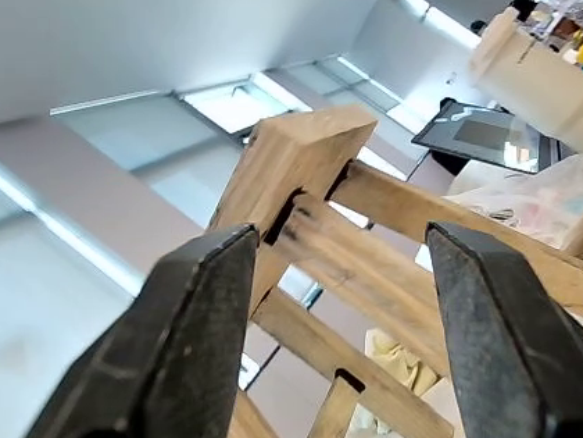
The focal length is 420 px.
1. Looking at this photo, is point x=349, y=188 or point x=511, y=187 farther from where the picture was taken? Answer in a sentence.
Point x=511, y=187 is further away.
2. Which is more close to camera, point x=168, y=319 or point x=579, y=159? Tell me briefly.
Should be point x=168, y=319.
3. Compute the depth of point x=336, y=220 in camera coordinates. Report lengths in cm. Answer in a sentence.
I'd estimate 23.1 centimetres.
4. Let me know the depth of point x=467, y=412. Report lengths in cm. Answer in a sentence.
The depth is 7.3 centimetres.
5. Compute the depth of point x=462, y=145 in camera coordinates. Report lengths in cm. Tell me briefly.
72.0 centimetres.
